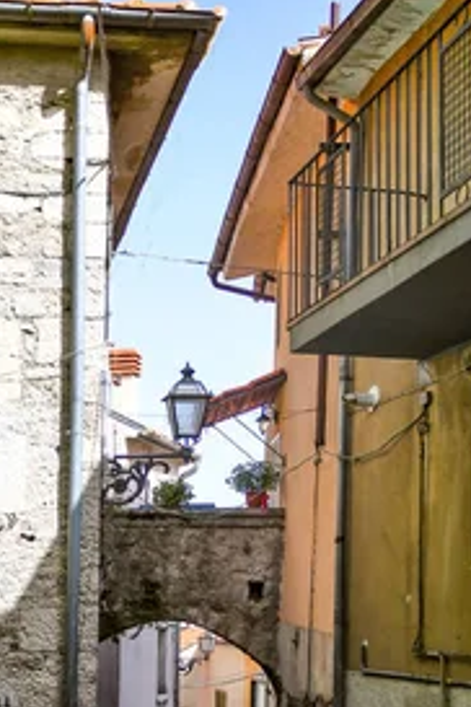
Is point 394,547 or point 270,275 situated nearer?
point 394,547

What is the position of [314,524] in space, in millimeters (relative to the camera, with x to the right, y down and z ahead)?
(751, 1624, 12394)

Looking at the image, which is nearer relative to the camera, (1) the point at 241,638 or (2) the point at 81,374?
(2) the point at 81,374

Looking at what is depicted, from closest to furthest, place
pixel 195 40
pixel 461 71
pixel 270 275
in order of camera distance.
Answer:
1. pixel 461 71
2. pixel 195 40
3. pixel 270 275

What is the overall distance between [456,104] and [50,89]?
10.8ft

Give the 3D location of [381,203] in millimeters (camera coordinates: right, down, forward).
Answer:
(1103, -1126, 10100)

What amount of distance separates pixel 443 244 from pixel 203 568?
21.6 feet

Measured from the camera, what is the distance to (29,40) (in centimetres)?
1036

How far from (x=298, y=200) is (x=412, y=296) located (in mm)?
5117

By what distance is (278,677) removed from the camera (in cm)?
1373

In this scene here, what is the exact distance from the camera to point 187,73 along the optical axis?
1103 cm

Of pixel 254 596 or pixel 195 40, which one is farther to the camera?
pixel 254 596

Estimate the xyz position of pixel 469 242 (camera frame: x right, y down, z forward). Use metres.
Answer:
(1.26, -0.59, 7.17)

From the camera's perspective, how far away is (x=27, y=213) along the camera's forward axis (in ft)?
33.5

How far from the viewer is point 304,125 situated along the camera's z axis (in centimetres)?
1273

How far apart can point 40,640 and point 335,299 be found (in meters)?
3.35

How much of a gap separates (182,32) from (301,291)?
2.21 m

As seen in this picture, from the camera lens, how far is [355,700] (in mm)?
11116

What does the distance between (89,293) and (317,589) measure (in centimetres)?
384

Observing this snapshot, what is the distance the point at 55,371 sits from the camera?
10.0 metres

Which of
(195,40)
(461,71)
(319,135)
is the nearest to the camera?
(461,71)

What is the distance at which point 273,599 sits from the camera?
531 inches

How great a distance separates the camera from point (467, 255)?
7446 millimetres
